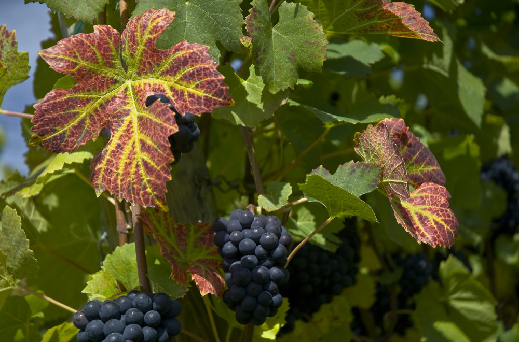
The leaf with red veins at pixel column 127, row 102 is at a depth of 0.742 m.
Given the small green leaf at pixel column 354, row 115 and the bunch of grapes at pixel column 252, row 264, the farther one from the lens is the small green leaf.
The z-distance from the camera to the surface at column 98, row 85 is 0.742 m.
Seen from the camera, the surface at column 280, row 193 lies at a depth of 0.820 m.
The surface at column 213, row 21 appears at a camera distance of 0.772 m.
The surface at column 51, row 116 is at a depth of 0.714 m.
